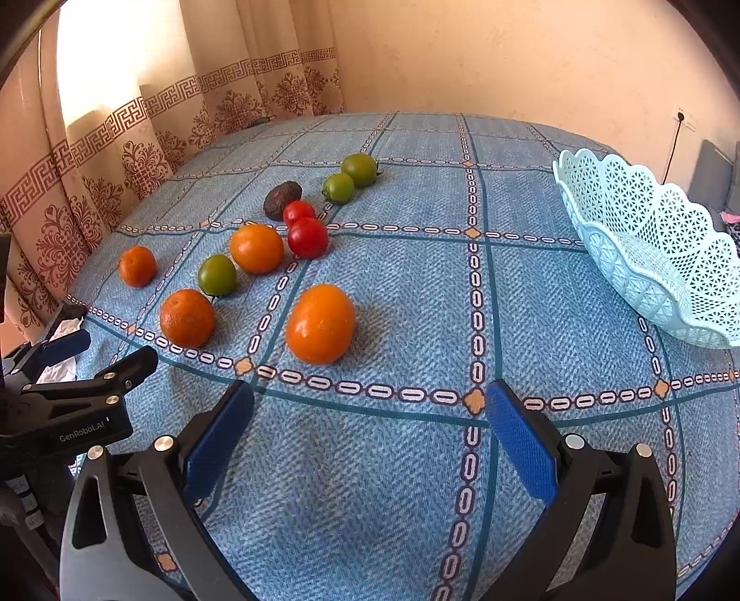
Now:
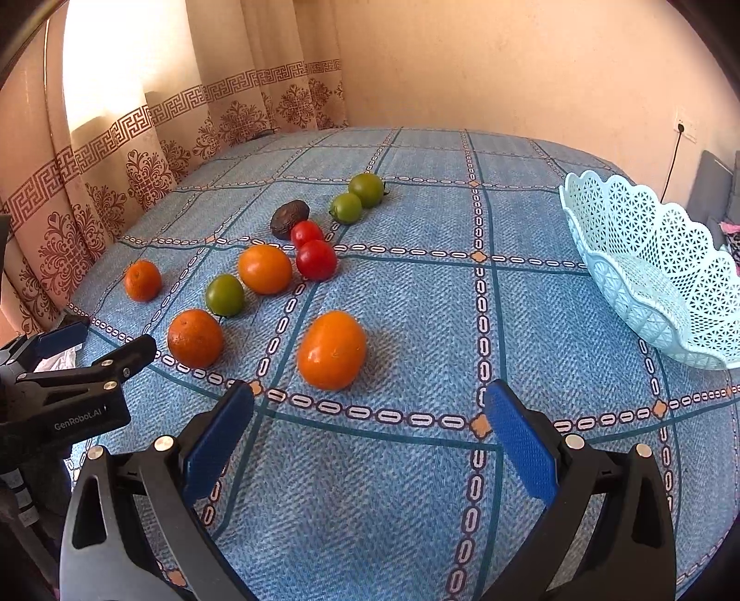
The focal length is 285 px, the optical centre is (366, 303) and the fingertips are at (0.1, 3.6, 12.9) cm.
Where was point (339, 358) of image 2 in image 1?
[326, 331]
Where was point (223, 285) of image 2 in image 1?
[215, 265]
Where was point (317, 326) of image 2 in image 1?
[305, 300]
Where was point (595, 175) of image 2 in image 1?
[591, 154]
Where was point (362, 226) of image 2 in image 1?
[355, 205]
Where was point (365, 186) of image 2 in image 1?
[358, 167]
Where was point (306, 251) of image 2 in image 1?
[297, 229]
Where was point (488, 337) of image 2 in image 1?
[482, 311]
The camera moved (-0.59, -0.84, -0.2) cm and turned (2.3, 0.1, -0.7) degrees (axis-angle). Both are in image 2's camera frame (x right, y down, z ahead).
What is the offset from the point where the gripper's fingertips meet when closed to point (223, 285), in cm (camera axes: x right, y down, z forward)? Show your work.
Match in image 1: (215, 265)
Lens distortion: too large to triangulate
Estimated depth: about 18.1 cm
Right of the camera: about -10.0 cm
Down from the camera: about -1.3 cm
Offset = (right, down, depth) - fingertips = (-10.0, -1.3, 18.1) - (0.1, 3.6, 12.9) = (-10.1, -4.9, 5.2) cm
Between the fingers? no
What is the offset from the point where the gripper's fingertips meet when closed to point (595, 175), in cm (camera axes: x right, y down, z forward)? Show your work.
Match in image 1: (591, 154)
Lens distortion: too large to triangulate
Estimated depth: about 17.9 cm
Right of the camera: about 21.3 cm
Down from the camera: about -11.9 cm
Offset = (right, down, depth) - fingertips = (21.3, -11.9, 17.9) - (0.1, 3.6, 12.9) = (21.2, -15.5, 5.0) cm
Between the fingers? no
